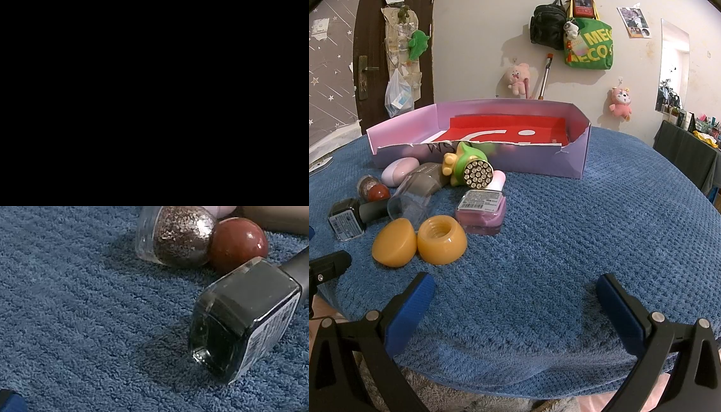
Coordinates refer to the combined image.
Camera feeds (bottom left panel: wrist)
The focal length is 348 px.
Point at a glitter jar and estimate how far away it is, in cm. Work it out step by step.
Location: (177, 232)
Opposite edges: (137, 225), (210, 241)
Size in pixels = √((210 − 137)² + (241 − 225)²) = 75 px
True size ≈ 3.2 cm
Depth = focal length × true size / size in pixels = 348 × 3.2 / 75 = 14.8 cm
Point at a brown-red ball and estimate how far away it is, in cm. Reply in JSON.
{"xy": [238, 244], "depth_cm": 14.2}
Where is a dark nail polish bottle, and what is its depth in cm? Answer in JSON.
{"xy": [251, 316], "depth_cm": 9.9}
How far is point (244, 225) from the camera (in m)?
0.145
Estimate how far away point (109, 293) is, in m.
0.148
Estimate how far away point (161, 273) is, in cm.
15.6
